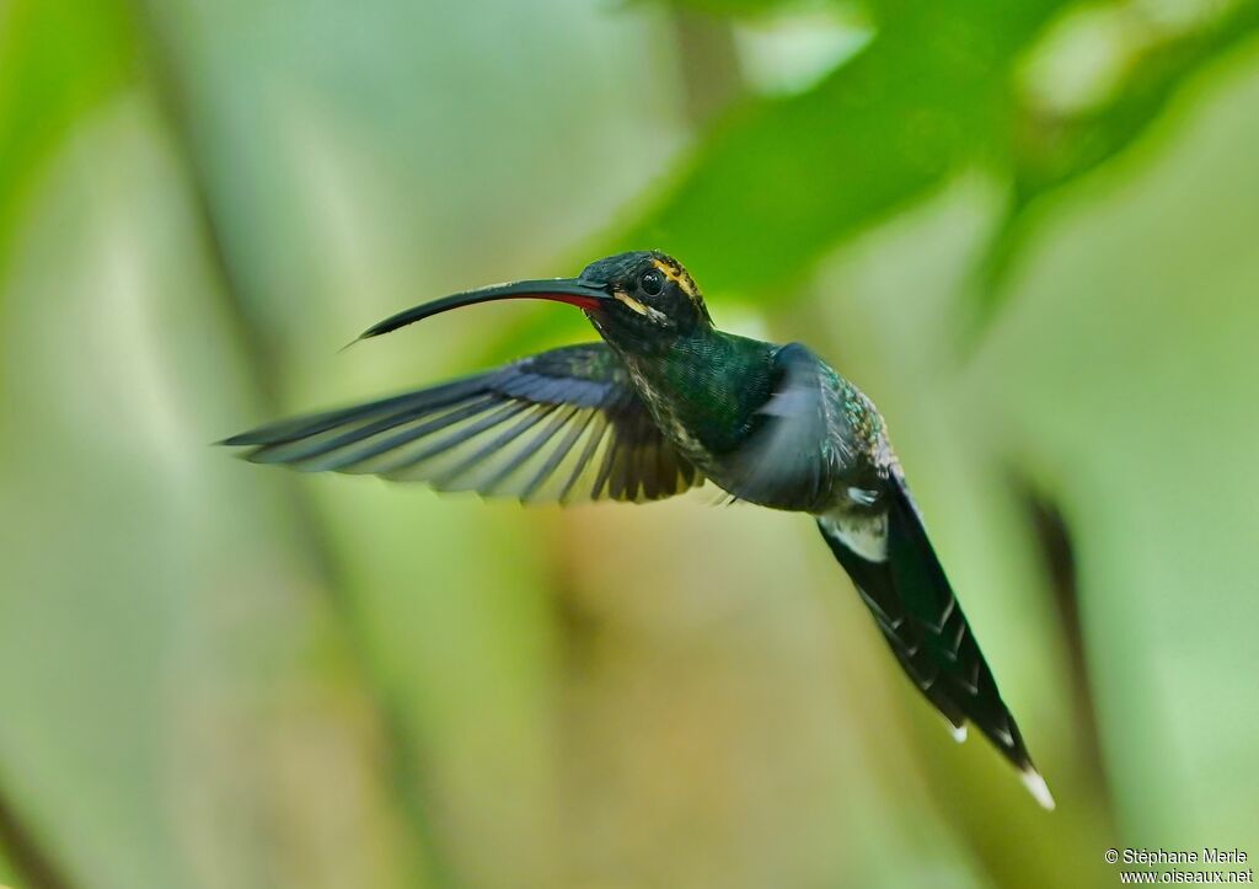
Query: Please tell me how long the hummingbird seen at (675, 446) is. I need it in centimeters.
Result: 12.3
